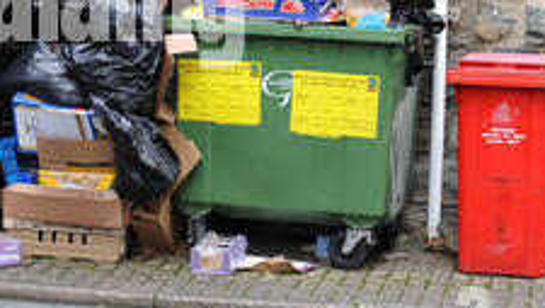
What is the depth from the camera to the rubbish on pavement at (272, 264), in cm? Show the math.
Edges: (240, 263), (317, 266)
Real span across the line of sight: about 37.8 cm
Span in the image = sqrt((317 - 240)^2 + (266 - 263)^2) = 77 px
Focal length: about 1440 px
Depth = focal length * real span / span in the image = 1440 * 37.8 / 77 = 706.9 cm
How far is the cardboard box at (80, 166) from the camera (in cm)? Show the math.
Edges: (37, 162), (115, 165)
Real span across the line of sight: about 38.5 cm
Span in the image = sqrt((115 - 37)^2 + (165 - 162)^2) = 78 px
Depth = focal length * real span / span in the image = 1440 * 38.5 / 78 = 710.8 cm
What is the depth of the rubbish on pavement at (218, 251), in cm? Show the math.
Edges: (189, 253), (247, 253)
Real span across the line of sight: about 28.2 cm
Span in the image = 247 - 189 = 58 px
Depth = focal length * real span / span in the image = 1440 * 28.2 / 58 = 700.1 cm
